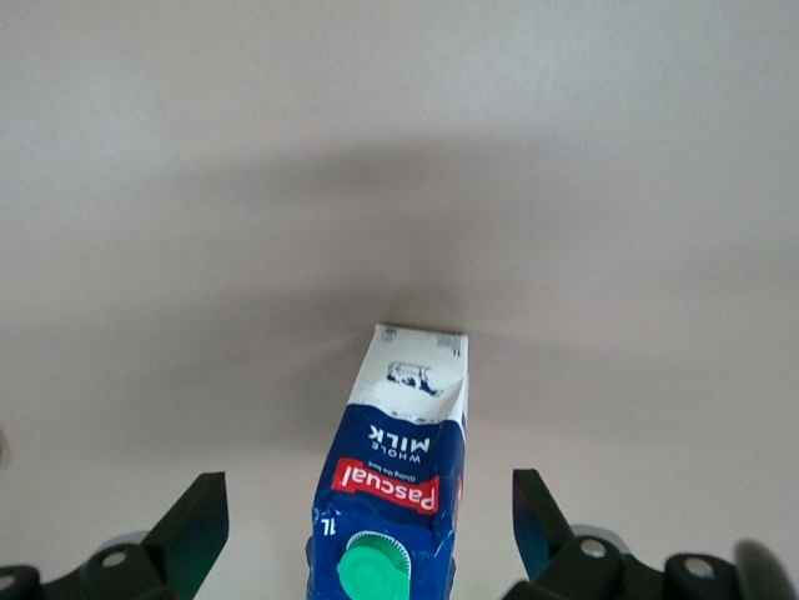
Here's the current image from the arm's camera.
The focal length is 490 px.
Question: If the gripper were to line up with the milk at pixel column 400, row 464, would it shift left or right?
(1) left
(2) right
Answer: (2) right

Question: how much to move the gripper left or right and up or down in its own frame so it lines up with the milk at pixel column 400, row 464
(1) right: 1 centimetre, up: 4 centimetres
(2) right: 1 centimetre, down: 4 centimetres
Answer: (2) right: 1 centimetre, down: 4 centimetres

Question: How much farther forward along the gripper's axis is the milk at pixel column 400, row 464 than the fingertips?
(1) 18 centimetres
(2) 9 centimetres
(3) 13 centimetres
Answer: (2) 9 centimetres

